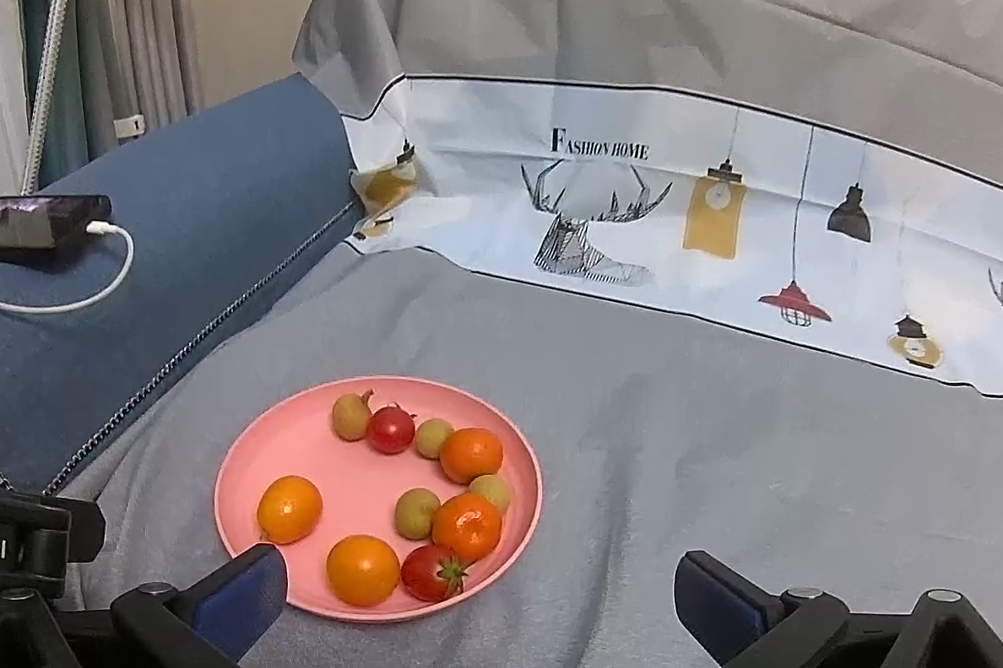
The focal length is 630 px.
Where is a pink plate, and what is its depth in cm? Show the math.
Position in the image: (359, 482)
Endpoints: (214, 498), (541, 498)
Span in pixels = 541 - 214 = 327 px
Physical span ≈ 19.5 cm
Depth = focal length × physical span / span in pixels = 630 × 19.5 / 327 = 37.6 cm
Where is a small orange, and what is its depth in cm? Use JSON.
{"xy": [288, 509], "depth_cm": 34.2}
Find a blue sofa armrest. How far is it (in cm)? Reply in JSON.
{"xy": [232, 200], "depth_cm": 47.8}
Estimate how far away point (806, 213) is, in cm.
62.9
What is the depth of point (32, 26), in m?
0.634
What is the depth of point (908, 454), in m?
0.422
